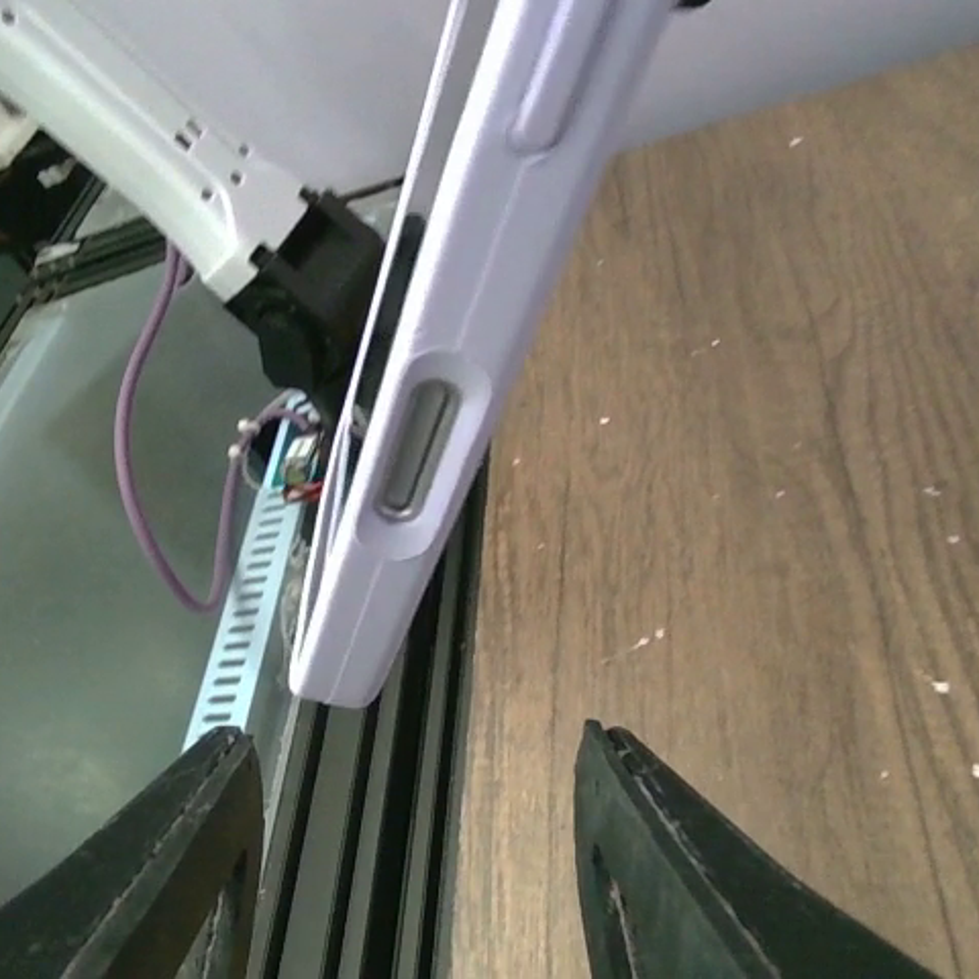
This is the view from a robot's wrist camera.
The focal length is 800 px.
How far should you strafe to line up with the grey side button at pixel 547,102? Reply in plain English.
Probably 0.9 cm right.
